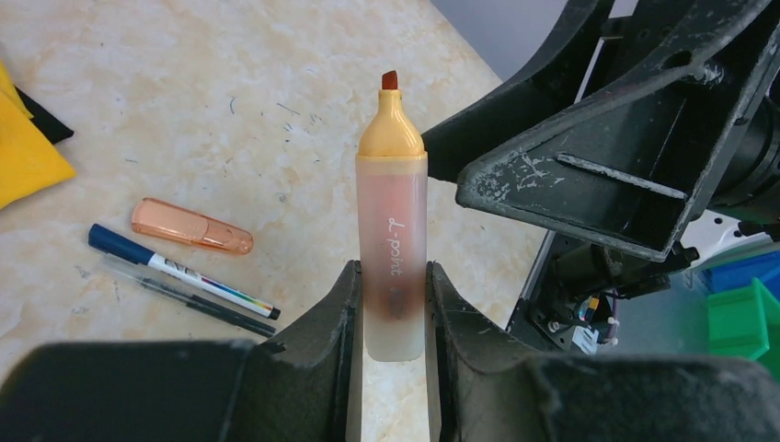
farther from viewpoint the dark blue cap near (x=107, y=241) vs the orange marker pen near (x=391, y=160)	dark blue cap
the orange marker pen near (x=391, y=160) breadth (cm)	2.2
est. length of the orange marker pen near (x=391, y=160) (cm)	9.9
